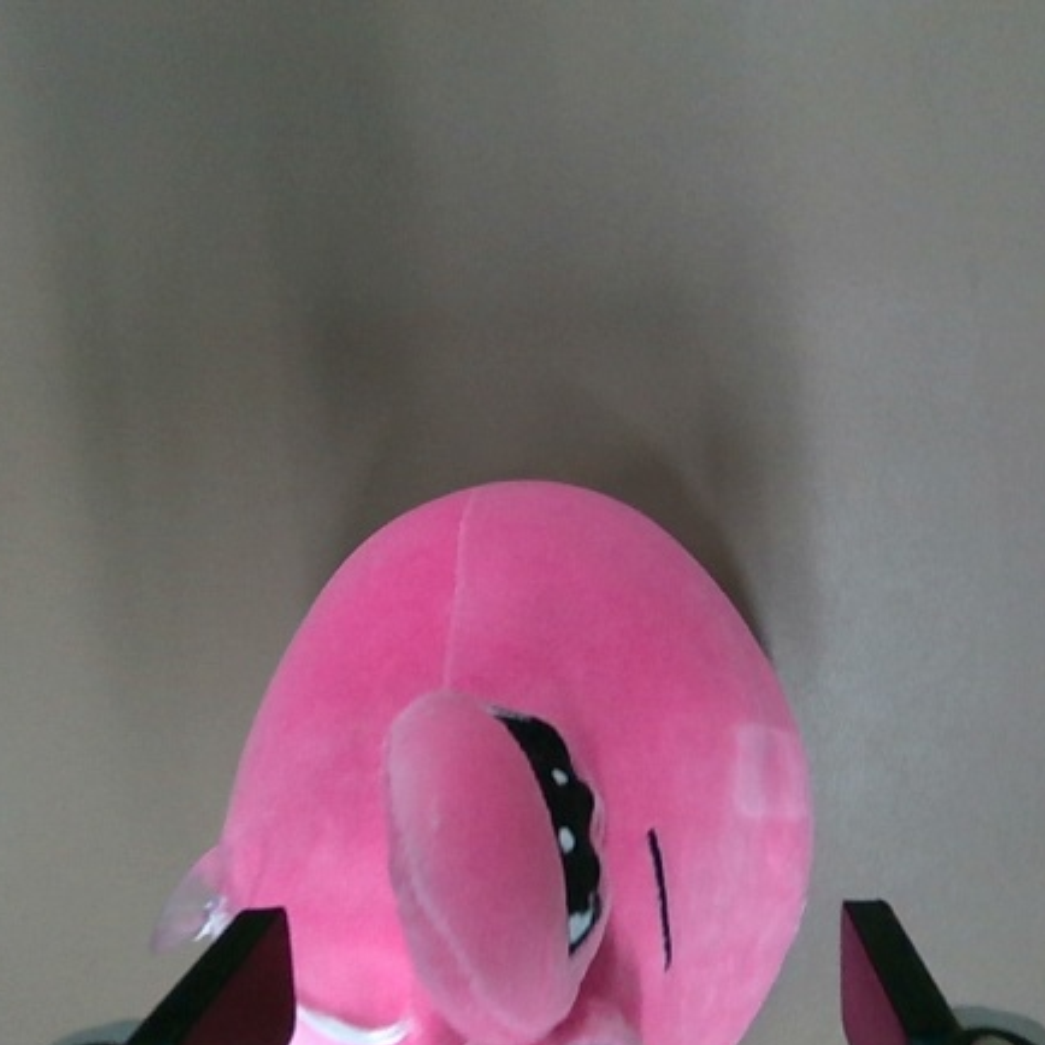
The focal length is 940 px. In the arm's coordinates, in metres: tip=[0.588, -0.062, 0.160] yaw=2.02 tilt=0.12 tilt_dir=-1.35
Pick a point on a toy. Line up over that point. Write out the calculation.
Toy: at (516, 795)
Where the gripper would land: (567, 920)
Gap right in the image: about -0.009 m
Gap up in the image: about 0.023 m
Image right, in the arm's axes = (cos(yaw), sin(yaw)) = (cos(2.02), sin(2.02)) = (-0.434, 0.901)
Image up, in the arm's axes = (-sin(yaw), cos(yaw)) = (-0.901, -0.434)
Move = gap right * image right + gap up * image up = -0.009 * (-0.434, 0.901) + 0.023 * (-0.901, -0.434) = (-0.017, -0.018) m
Goal = tip + move = (0.588, -0.062) + (-0.017, -0.018) = (0.571, -0.080) m
Length of the move = sqrt((-0.017)^2 + (-0.018)^2) = 0.025 m
Lined up already (within 0.02 m)? 0.025 >= 0.02, so no
